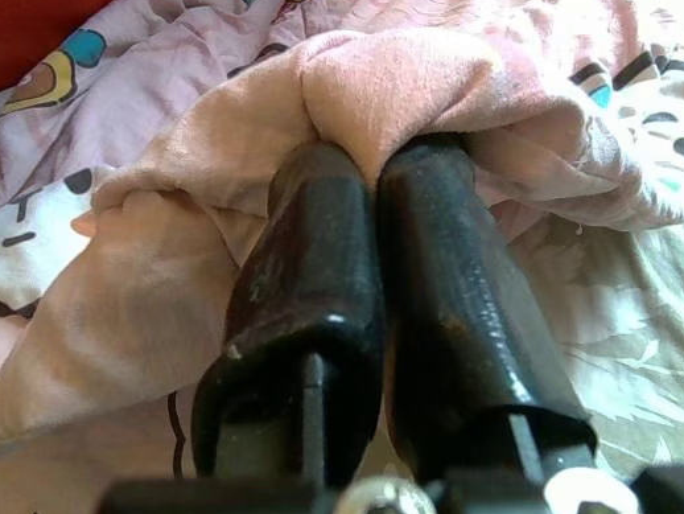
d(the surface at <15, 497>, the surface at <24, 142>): 0.231 m
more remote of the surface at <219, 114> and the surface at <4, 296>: The surface at <4, 296>
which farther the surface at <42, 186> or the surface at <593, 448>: The surface at <42, 186>
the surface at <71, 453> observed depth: 0.266 m
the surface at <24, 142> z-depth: 0.367 m
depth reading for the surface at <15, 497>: 0.267 m
